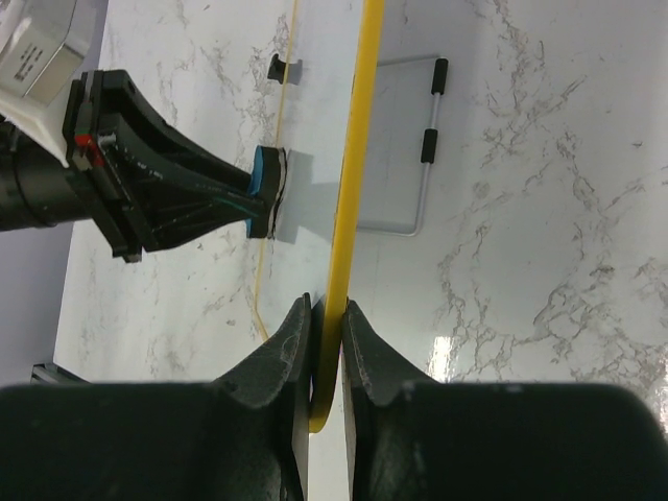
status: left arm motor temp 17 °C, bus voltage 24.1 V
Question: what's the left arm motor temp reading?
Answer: The left arm motor is at 17 °C.

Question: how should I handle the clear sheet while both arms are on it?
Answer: Move both arms together and keep the pull gentle so the sheet doesn't crease or tear.

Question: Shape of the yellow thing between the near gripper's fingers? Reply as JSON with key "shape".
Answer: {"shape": "long narrow strip"}

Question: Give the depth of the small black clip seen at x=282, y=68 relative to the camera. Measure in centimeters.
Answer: 39.3 centimeters

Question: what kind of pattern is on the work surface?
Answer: grey marble-style veining

